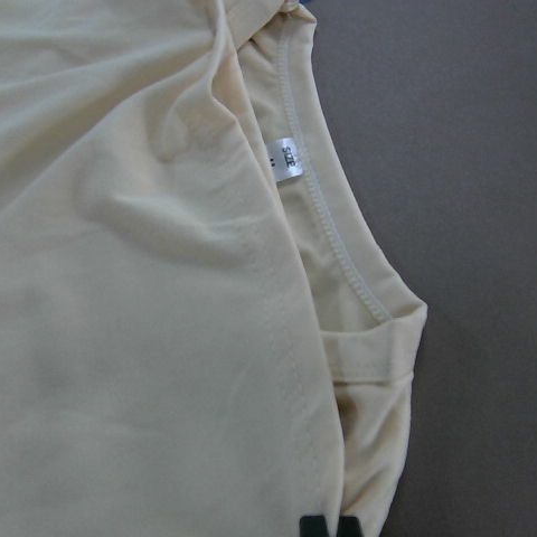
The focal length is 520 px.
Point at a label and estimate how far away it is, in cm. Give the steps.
Position in the image: (282, 150)
Edge pixels: (270, 163), (297, 155)
Size in the image = √((297 − 270)² + (163 − 155)²) = 28 px
True size ≈ 1.2 cm
Depth = focal length × true size ÷ size in the image = 520 × 1.2 ÷ 28 = 22.3 cm
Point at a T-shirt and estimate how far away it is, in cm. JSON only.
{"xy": [173, 323], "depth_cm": 19.3}
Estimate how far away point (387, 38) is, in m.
0.24
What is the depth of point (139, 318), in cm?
19.5
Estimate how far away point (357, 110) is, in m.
0.23
